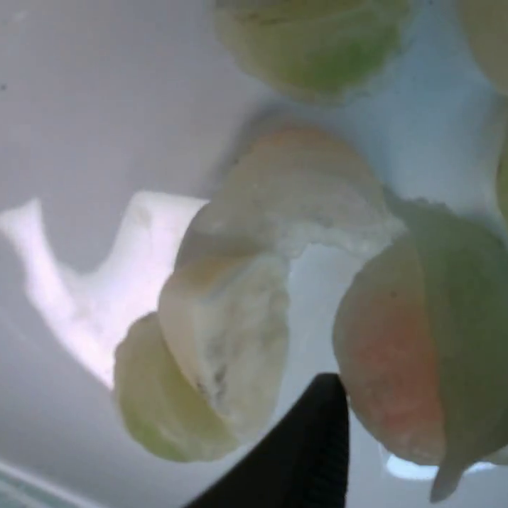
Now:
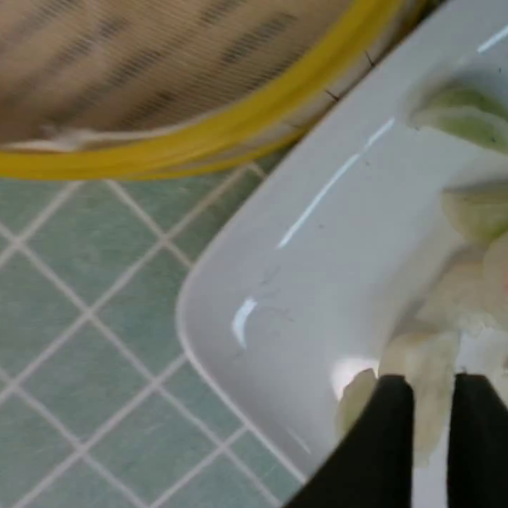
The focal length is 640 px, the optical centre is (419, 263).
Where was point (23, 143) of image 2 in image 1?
out of view
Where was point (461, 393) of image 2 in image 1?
on the gripper
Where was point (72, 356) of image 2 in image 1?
out of view
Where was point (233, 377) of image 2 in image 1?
out of view
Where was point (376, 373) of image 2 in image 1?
[162, 318]
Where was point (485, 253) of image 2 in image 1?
[303, 111]
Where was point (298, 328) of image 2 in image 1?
[5, 272]
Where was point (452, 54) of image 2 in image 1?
out of view
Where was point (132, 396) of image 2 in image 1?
out of view
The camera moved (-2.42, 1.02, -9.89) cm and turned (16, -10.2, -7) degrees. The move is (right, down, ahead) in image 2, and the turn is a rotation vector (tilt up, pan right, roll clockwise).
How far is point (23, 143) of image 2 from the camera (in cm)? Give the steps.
In image 1: out of view, so can't triangulate
Depth by eye ~ 20.0 cm
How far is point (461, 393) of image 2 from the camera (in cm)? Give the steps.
In image 1: it moves with the camera, so can't triangulate
Depth by eye ~ 10.6 cm
